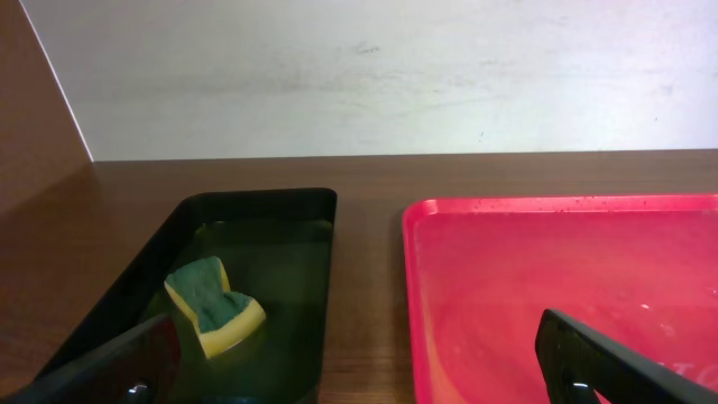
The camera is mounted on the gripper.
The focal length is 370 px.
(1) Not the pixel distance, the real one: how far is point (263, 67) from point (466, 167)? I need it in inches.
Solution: I'd say 14 inches.
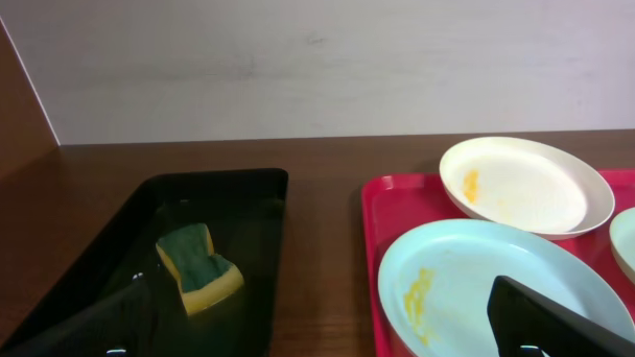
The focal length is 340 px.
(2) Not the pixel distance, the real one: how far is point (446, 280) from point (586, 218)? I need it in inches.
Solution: I'd say 7 inches.
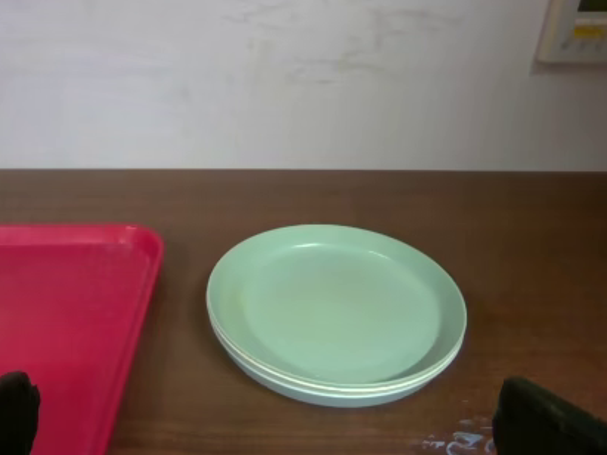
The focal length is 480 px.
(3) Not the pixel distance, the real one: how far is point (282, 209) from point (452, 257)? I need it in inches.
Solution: I'd say 7 inches.
